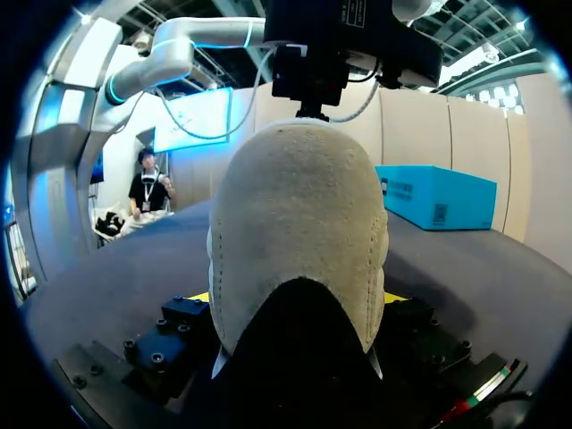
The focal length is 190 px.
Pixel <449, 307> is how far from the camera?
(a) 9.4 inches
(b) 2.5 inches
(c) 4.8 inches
c

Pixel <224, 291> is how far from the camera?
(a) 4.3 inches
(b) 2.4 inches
b

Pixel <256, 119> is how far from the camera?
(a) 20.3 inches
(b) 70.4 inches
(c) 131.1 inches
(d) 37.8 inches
b

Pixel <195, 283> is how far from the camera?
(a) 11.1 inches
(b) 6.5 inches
b

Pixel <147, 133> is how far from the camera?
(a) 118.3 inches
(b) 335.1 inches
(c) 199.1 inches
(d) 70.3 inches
d

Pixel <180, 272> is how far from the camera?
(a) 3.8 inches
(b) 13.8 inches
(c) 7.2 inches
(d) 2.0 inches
c

